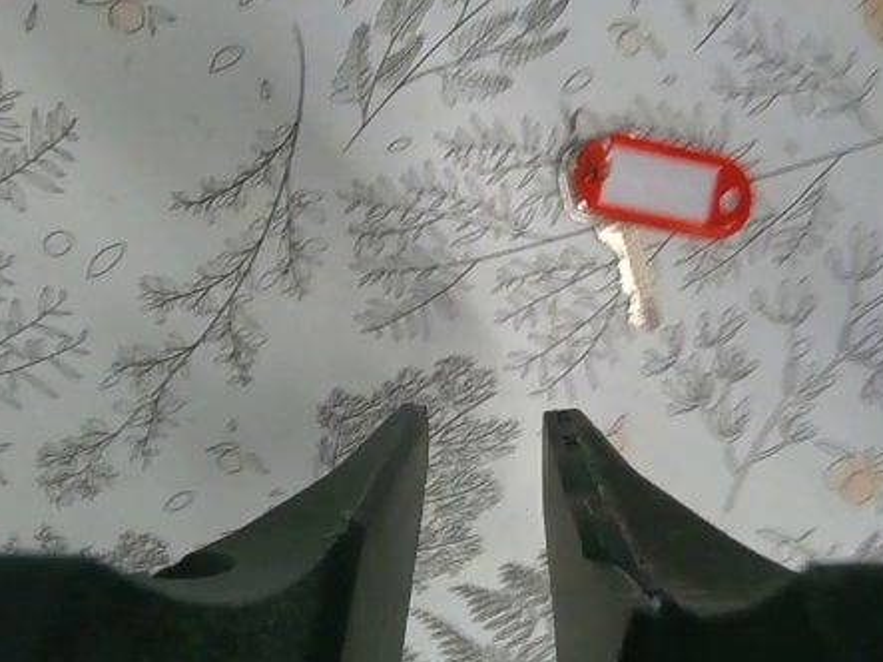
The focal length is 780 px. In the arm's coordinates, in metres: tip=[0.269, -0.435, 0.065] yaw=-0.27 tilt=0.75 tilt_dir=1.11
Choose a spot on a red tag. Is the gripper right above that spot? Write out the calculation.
Red tag: pixel (628, 178)
Spot straight below the gripper: (447, 369)
Offset right in the image ≈ 0.046 m
Offset up in the image ≈ 0.050 m
Image right, in the arm's axes = (cos(yaw), sin(yaw)) = (cos(-0.27), sin(-0.27)) = (0.964, -0.267)
Image up, in the arm's axes = (-sin(yaw), cos(yaw)) = (0.267, 0.964)
Move = offset right · image right + offset up · image up = 0.046 · (0.964, -0.267) + 0.050 · (0.267, 0.964) = (0.058, 0.036) m
Target = tip + move = (0.269, -0.435) + (0.058, 0.036) = (0.327, -0.399) m
Length of the move = √(0.058² + 0.036²) = 0.068 m
Lined up (within 0.02 m)? 0.068 ≥ 0.02, so no
